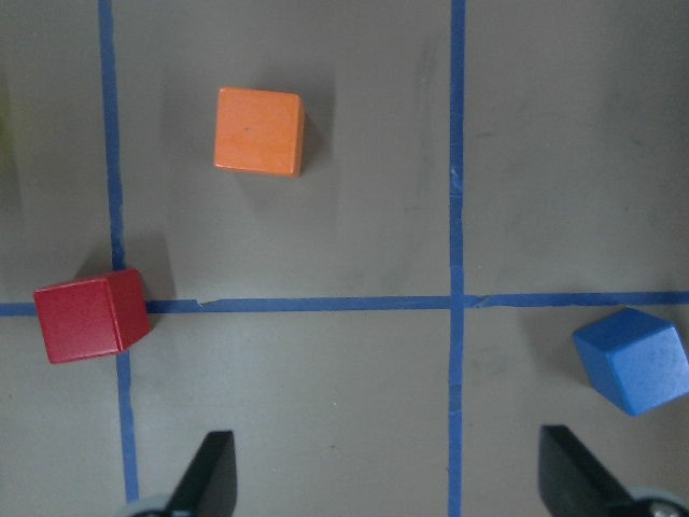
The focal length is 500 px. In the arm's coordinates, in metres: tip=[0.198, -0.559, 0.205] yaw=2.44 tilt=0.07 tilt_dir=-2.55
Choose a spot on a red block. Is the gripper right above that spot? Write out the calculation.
Red block: pixel (92, 317)
Spot straight below the gripper: (358, 323)
Error right in the picture ≈ -0.170 m
Error up in the picture ≈ 0.017 m
Picture right, in the arm's axes = (cos(yaw), sin(yaw)) = (cos(2.44), sin(2.44)) = (-0.764, 0.645)
Picture up, in the arm's axes = (-sin(yaw), cos(yaw)) = (-0.645, -0.764)
Move = error right * picture right + error up * picture up = -0.170 * (-0.764, 0.645) + 0.017 * (-0.645, -0.764) = (0.119, -0.123) m
Goal = tip + move = (0.198, -0.559) + (0.119, -0.123) = (0.317, -0.682) m
Length of the move = sqrt(0.119^2 + (-0.123)^2) = 0.171 m
Lined up (within 0.02 m)? 0.171 >= 0.02, so no
